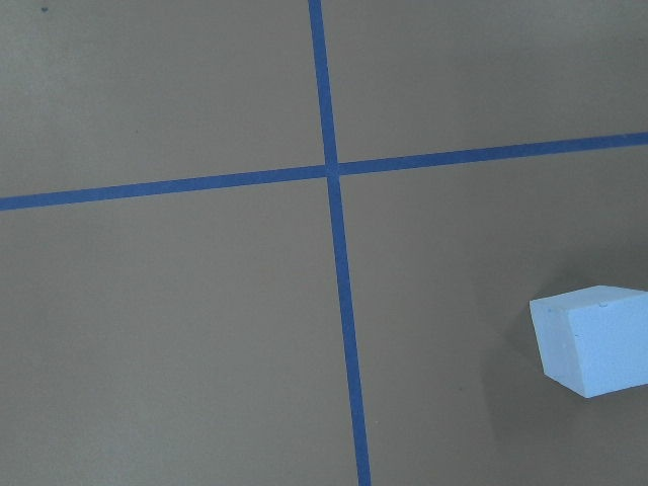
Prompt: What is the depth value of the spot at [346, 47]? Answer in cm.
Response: 37.8 centimeters.

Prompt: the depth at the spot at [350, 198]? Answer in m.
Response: 0.377 meters.

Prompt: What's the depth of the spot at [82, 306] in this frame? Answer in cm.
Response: 37.6 centimeters.

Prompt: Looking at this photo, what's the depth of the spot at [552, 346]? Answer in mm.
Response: 351 millimeters.

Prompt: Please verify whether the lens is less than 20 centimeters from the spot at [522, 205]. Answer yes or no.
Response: No.

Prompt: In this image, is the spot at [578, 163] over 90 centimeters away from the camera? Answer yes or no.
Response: No.

